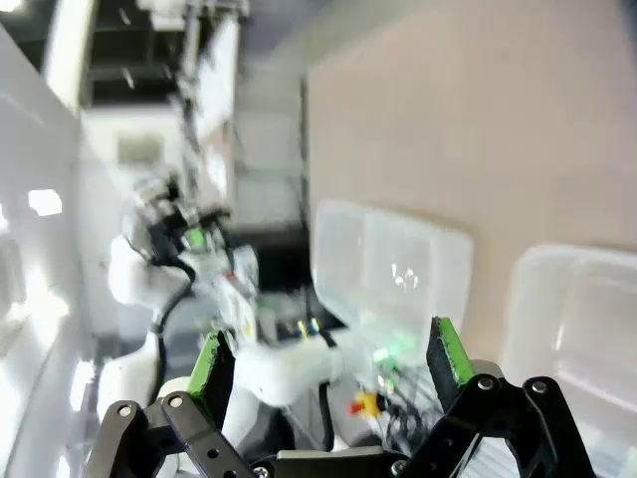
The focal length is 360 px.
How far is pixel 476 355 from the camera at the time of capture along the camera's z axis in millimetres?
495

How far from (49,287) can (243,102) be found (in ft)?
8.518

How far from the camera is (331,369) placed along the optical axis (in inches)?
31.68

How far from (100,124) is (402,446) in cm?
439.0

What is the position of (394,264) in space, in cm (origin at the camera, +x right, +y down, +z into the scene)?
(14.0, 3.3, 65.8)

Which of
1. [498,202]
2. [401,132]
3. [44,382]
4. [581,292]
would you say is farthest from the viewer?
[44,382]

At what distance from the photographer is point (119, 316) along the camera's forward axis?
4.248 metres

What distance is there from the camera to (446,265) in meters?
0.540

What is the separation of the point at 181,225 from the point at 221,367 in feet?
1.881

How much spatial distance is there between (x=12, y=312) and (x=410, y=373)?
284.1 cm

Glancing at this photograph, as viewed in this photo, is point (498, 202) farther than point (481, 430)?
Yes

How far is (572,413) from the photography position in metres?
0.340

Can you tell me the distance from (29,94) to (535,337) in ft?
11.862

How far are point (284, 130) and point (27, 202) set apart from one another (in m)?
2.357

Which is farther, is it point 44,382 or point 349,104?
point 44,382

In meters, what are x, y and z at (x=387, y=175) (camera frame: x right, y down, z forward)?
(0.127, -0.131, 0.653)

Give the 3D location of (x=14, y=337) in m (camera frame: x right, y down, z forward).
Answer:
(-2.350, 0.699, 2.003)

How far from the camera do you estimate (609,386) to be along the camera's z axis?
0.974ft

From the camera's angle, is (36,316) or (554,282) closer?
(554,282)

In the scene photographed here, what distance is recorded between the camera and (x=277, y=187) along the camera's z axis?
284.3 cm

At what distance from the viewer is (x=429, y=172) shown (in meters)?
0.554

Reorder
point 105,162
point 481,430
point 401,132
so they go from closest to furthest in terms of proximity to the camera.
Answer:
1. point 481,430
2. point 401,132
3. point 105,162

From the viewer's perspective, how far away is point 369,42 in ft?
2.126
